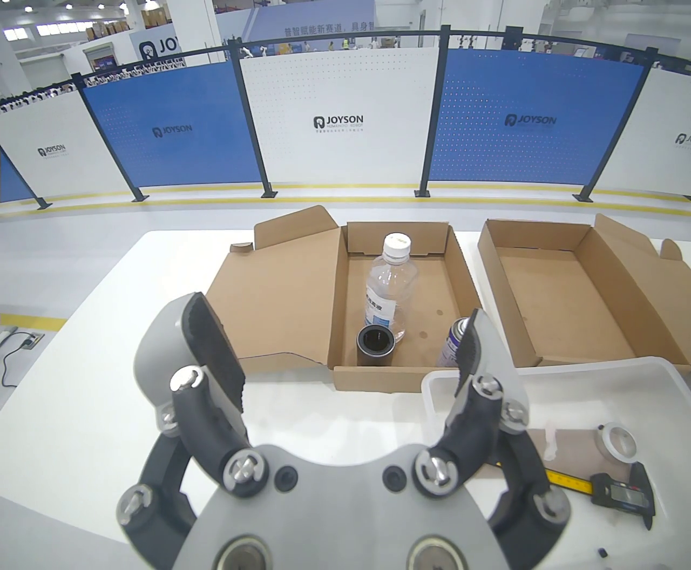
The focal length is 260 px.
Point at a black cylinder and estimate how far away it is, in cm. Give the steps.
Pixel: (375, 339)
Edge pixels: (375, 324), (375, 365)
Span in pixels = 365 - 324 = 41 px
Physical span ~ 5.4 cm
Distance from the camera = focal length * physical span / span in pixels = 260 * 5.4 / 41 = 34.2 cm
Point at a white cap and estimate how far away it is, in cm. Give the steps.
Pixel: (397, 244)
Edge pixels: (395, 264), (398, 233)
Span in pixels = sqrt((398 - 395)**2 + (264 - 233)**2) = 31 px
Physical span ~ 3.5 cm
Distance from the camera = focal length * physical span / span in pixels = 260 * 3.5 / 31 = 29.4 cm
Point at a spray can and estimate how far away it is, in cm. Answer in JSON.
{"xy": [447, 359], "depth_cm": 34.1}
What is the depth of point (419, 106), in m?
1.899
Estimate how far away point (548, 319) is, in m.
0.424
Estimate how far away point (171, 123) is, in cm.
214.9
